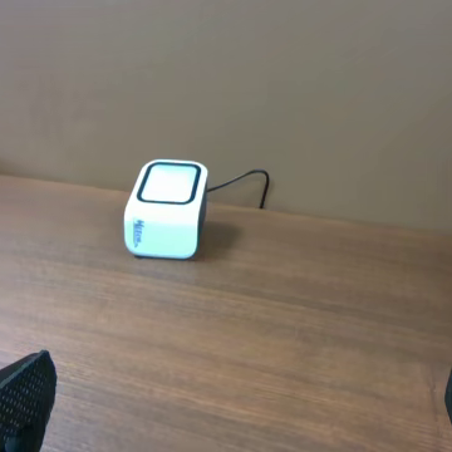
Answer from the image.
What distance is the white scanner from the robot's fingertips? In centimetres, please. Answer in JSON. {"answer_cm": 40.7}
